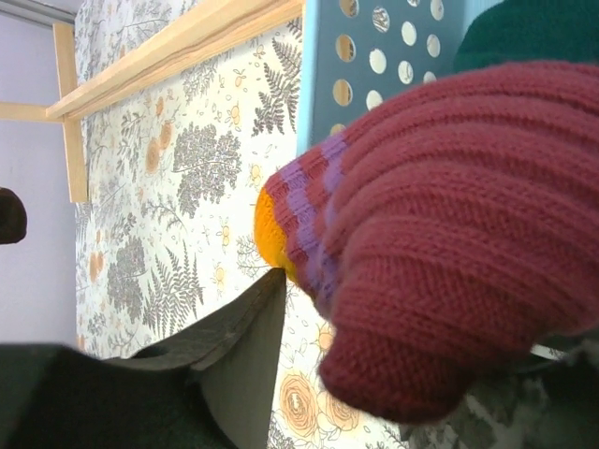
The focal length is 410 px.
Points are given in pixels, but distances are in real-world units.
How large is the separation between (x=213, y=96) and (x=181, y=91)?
0.07 meters

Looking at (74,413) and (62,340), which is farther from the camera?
(62,340)

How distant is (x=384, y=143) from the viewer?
0.08 meters

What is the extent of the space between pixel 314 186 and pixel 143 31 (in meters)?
0.50

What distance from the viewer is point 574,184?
0.06 metres

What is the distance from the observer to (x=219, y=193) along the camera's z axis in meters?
0.34

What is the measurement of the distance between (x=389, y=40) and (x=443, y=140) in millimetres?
97

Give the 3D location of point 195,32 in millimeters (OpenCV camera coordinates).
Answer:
(-67, -125, 269)

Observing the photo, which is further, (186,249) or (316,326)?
(186,249)

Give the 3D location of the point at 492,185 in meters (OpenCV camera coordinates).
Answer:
(0.029, -0.006, 0.059)

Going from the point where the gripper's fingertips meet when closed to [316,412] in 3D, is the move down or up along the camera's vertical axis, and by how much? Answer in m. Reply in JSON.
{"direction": "down", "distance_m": 0.095}

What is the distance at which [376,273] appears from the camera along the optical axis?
6.1 centimetres

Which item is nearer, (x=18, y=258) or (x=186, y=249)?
(x=186, y=249)

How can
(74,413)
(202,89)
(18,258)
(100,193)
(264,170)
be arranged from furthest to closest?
(18,258)
(100,193)
(202,89)
(264,170)
(74,413)

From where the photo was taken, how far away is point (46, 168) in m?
0.78

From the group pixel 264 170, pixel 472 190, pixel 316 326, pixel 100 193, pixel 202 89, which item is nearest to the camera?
pixel 472 190

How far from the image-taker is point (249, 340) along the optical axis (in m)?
0.09

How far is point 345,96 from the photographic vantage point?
0.452 ft

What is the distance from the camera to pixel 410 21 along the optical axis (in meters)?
0.15

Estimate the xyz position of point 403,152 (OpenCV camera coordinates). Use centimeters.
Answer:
(1.9, -1.3, 7.1)

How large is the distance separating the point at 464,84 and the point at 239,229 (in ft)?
0.86

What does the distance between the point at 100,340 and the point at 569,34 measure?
2.162ft

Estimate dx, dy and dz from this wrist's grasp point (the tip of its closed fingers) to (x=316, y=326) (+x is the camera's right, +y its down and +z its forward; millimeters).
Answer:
(-2, 43, 99)

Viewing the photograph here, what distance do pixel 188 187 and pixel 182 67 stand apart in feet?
0.36

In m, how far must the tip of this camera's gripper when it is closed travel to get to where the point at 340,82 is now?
0.07

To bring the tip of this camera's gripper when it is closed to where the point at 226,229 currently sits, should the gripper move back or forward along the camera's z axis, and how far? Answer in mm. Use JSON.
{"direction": "forward", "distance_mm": 188}

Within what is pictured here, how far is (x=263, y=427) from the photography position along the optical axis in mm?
110
